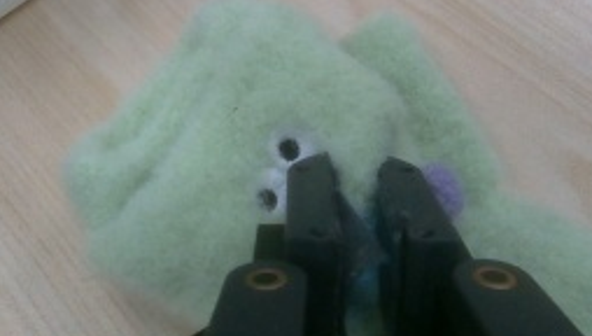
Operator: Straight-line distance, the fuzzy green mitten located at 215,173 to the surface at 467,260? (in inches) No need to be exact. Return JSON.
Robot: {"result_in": 2}
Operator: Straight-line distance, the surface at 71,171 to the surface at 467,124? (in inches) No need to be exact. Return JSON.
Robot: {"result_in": 4}
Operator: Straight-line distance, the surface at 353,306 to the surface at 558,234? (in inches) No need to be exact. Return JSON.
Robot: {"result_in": 2}
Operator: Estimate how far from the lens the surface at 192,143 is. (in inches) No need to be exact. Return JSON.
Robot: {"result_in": 5}
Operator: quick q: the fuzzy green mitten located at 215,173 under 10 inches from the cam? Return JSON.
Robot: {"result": true}
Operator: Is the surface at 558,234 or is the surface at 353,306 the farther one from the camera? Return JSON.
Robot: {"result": "surface at 558,234"}
